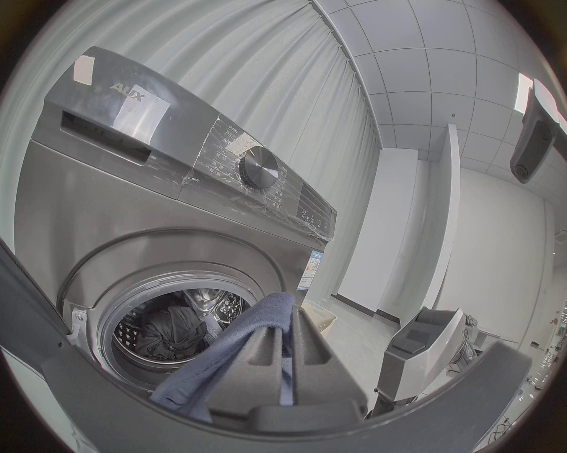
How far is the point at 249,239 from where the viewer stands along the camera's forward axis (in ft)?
0.77

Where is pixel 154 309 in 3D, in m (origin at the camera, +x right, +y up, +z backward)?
(-0.421, -0.272, -0.367)

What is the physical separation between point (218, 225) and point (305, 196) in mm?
182

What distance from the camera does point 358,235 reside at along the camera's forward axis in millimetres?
2305

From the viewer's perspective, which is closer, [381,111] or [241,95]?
[241,95]

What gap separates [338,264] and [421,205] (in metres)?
1.75

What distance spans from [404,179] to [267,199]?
116.14 inches

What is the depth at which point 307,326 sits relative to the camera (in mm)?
64

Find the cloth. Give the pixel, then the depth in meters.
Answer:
(247, 329), 0.063 meters

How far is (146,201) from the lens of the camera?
12.7 cm

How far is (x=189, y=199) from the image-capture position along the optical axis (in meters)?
0.16

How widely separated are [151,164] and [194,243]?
109 millimetres

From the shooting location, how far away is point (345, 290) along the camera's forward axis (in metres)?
2.21

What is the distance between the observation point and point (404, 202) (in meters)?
2.07

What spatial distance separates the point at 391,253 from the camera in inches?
79.06

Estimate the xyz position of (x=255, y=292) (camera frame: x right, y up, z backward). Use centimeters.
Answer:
(-5.4, -13.1, -28.3)

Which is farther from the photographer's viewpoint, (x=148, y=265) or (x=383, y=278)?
(x=383, y=278)
